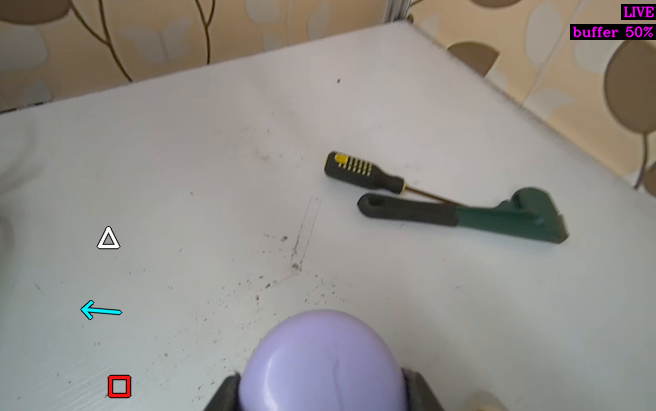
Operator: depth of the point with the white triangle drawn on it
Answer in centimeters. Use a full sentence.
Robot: The range from the camera to the point with the white triangle drawn on it is 28.7 cm.
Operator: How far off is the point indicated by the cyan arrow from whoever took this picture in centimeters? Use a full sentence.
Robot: The estimated depth of the point indicated by the cyan arrow from the camera is 24.7 cm.
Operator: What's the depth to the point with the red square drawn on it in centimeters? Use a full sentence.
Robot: The distance from the camera to the point with the red square drawn on it is 21.9 cm.
